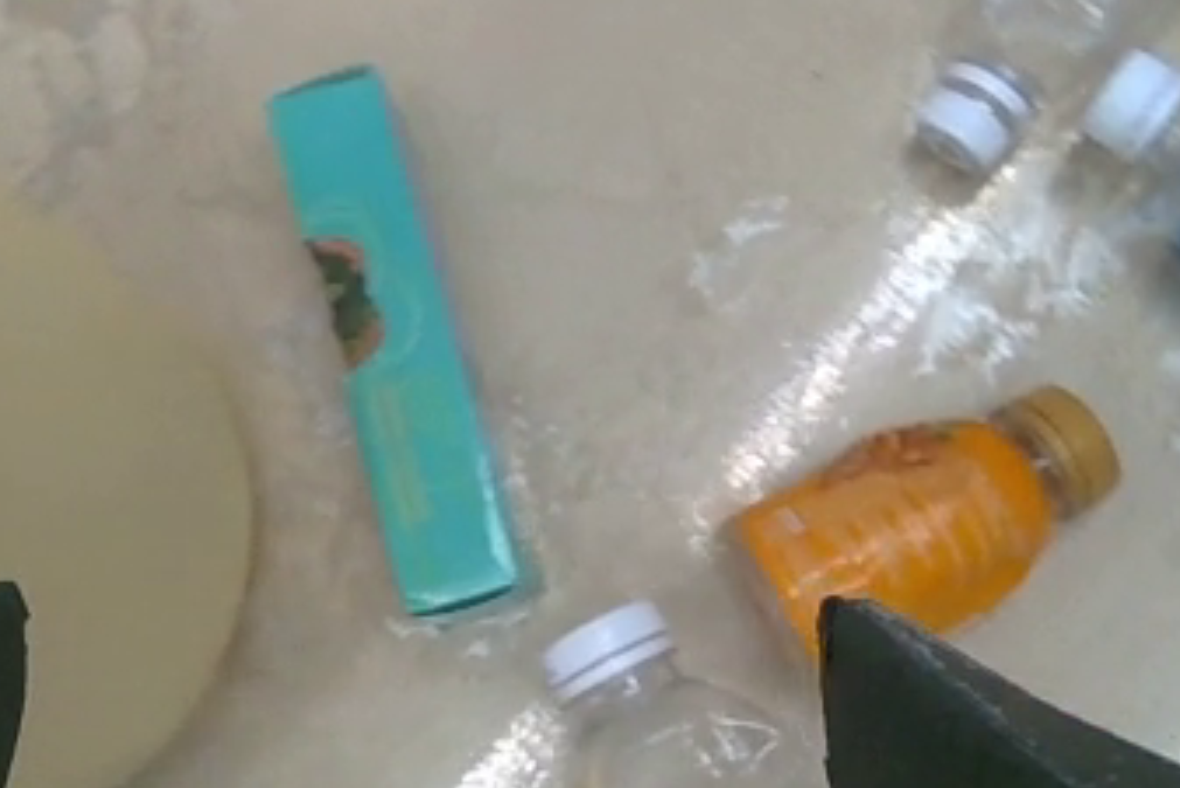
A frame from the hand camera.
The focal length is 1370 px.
**Question:** Keeping the orange bottle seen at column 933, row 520 where it is, which way must the teal box seen at column 435, row 478 be moved to reach it, right or left?
**Answer:** right

**Question:** Is the teal box seen at column 435, row 478 narrow enough to fit between gripper fingers opened all the way to 0.7 inches?
**Answer:** no

